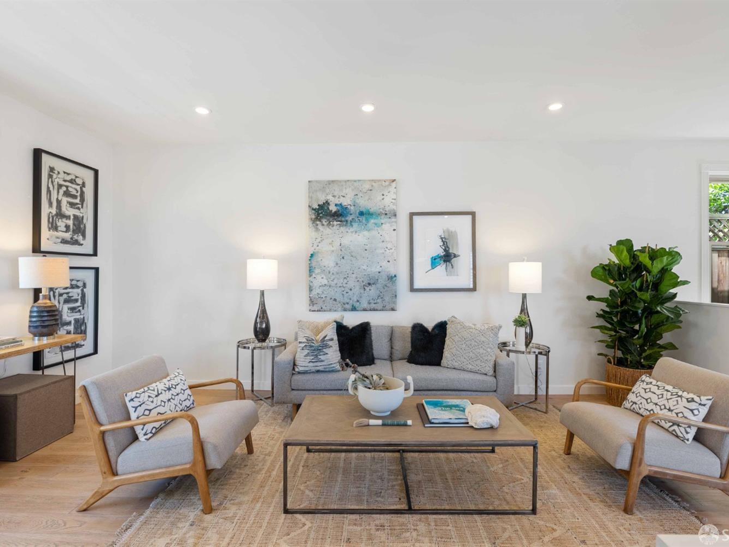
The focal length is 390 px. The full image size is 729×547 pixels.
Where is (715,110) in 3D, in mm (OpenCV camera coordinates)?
(2979, -1379, 3218)

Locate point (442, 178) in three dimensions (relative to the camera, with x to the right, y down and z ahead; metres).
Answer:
(0.86, -1.04, 4.22)

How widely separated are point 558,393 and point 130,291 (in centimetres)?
482

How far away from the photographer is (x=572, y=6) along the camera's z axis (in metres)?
1.97

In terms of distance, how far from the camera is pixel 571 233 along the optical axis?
4.15 metres

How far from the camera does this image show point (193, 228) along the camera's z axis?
4.35 meters

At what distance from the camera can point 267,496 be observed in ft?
7.57

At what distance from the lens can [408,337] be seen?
3.99 metres

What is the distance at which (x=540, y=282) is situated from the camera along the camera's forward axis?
3675mm

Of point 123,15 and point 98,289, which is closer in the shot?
point 123,15

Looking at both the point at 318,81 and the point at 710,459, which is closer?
the point at 710,459

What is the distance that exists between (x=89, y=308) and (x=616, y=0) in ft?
16.1

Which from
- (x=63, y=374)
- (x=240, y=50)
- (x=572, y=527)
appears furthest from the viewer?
(x=63, y=374)

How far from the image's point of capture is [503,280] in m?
4.19

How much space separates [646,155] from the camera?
409 cm

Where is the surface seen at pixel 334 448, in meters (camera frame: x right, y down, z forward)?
(-0.21, 1.25, 2.77)

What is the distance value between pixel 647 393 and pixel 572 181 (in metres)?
2.50

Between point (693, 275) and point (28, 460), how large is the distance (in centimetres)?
614

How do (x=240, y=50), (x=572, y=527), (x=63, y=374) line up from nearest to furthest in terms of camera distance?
(x=572, y=527)
(x=240, y=50)
(x=63, y=374)

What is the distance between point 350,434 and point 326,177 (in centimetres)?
290

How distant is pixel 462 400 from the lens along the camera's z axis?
105 inches

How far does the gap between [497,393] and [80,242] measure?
4.22 meters

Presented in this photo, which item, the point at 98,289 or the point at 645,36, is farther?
the point at 98,289
